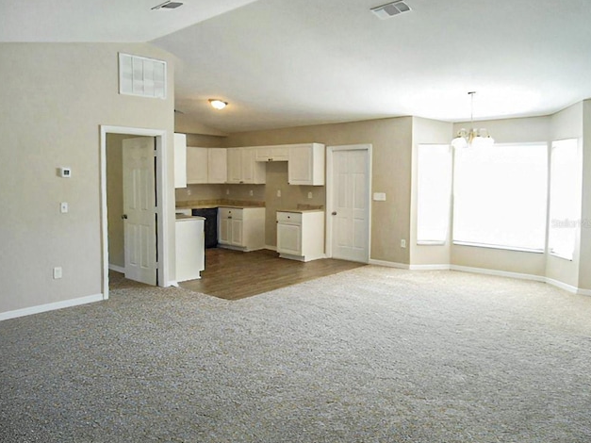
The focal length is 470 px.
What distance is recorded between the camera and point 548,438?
268 centimetres

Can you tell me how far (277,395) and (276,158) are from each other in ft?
20.6

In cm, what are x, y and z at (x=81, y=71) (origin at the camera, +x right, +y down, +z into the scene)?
(-233, -164, 518)

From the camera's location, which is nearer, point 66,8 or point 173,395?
point 173,395

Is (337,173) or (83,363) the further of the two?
(337,173)

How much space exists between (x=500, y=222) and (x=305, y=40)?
168 inches

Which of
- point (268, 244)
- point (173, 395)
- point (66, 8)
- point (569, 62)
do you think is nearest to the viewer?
point (173, 395)

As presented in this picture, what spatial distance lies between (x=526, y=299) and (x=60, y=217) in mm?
5525

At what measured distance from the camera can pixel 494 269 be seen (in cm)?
734

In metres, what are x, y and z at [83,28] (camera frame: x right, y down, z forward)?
(-2.05, -1.87, 4.60)

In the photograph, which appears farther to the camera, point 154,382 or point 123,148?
point 123,148

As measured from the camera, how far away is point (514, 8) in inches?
151

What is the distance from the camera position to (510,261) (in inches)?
283

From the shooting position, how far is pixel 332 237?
28.4 feet

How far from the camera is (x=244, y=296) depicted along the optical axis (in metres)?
5.79

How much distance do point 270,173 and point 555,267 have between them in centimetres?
531

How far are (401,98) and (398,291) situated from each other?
2.64m

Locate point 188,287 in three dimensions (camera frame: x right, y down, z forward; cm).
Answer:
(-142, 87, 628)

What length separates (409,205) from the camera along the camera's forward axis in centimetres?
754

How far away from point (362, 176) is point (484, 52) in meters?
3.65

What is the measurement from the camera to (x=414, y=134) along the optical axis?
746 centimetres

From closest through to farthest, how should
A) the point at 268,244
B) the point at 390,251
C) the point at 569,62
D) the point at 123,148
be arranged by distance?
1. the point at 569,62
2. the point at 123,148
3. the point at 390,251
4. the point at 268,244

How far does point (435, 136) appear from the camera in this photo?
767cm
